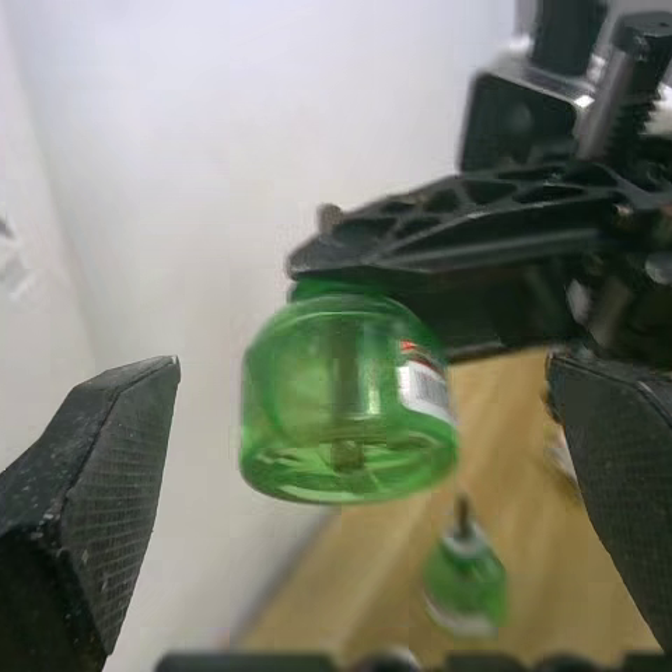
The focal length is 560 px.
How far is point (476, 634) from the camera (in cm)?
29.0
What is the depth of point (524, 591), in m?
0.308
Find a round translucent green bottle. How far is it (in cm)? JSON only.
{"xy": [345, 405], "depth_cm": 9.5}
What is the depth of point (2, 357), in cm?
15.7
